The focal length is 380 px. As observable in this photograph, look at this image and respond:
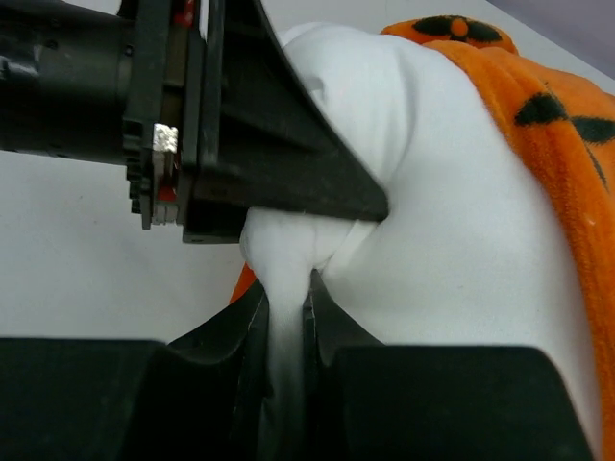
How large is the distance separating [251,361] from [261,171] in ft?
0.24

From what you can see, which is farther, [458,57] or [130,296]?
[130,296]

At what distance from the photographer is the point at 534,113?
14.5 cm

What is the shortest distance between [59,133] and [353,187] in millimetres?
108

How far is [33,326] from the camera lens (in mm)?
334

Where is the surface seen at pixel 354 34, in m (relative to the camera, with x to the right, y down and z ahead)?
(0.022, -0.095, 0.175)

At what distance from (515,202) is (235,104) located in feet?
0.36

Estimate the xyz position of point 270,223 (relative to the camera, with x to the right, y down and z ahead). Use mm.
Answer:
(-14, -5, 138)

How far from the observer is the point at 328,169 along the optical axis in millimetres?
144

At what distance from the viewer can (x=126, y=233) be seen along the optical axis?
371 millimetres

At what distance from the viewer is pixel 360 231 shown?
0.16 m

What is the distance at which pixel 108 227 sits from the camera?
1.224 ft

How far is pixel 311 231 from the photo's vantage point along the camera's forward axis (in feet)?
0.48

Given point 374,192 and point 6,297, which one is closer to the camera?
point 374,192

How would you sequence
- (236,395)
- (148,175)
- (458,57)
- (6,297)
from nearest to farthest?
(236,395), (148,175), (458,57), (6,297)

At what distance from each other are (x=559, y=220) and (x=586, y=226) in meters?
0.01

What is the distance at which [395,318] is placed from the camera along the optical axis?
0.478 feet
